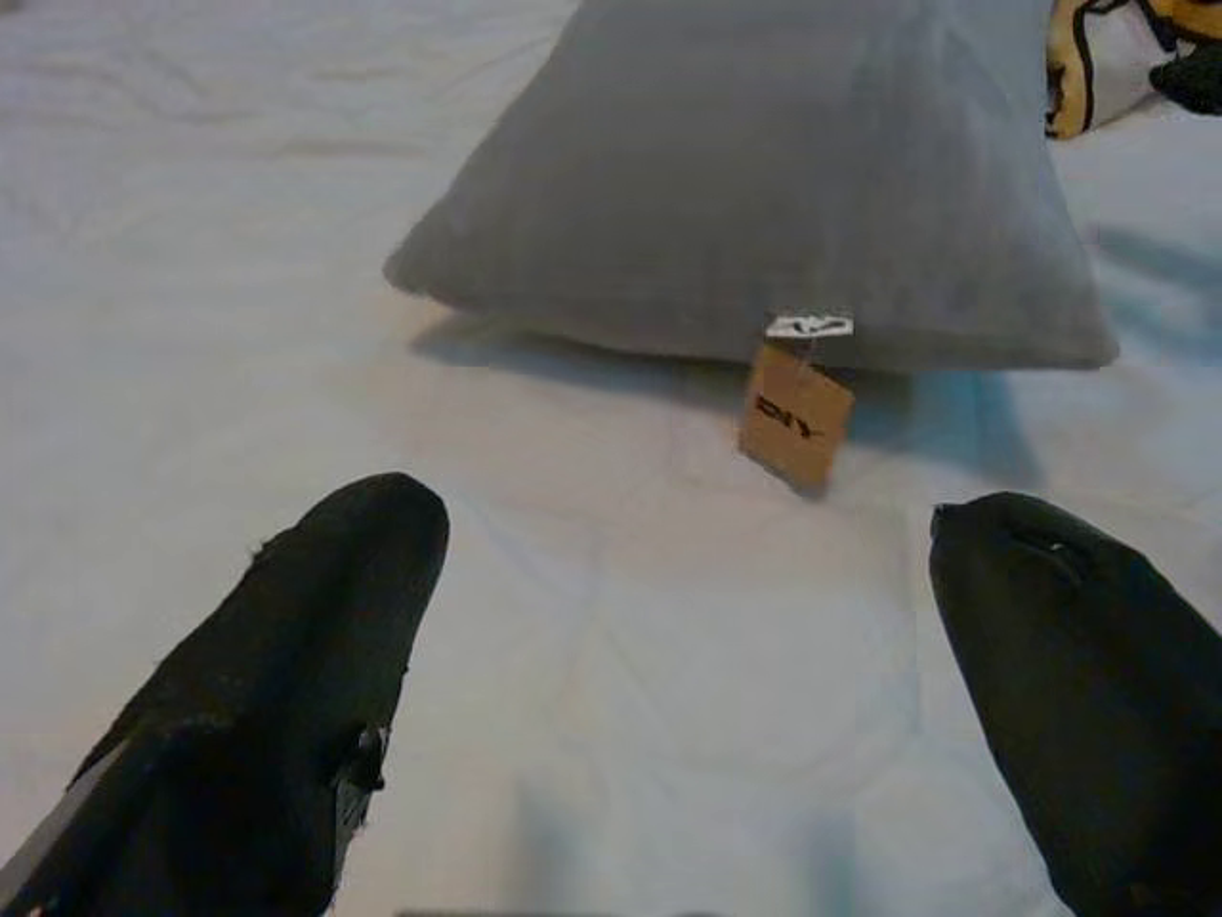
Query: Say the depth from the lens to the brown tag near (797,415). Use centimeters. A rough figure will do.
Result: I'd say 29 cm.
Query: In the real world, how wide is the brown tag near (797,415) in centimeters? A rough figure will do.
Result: Around 4 cm across.
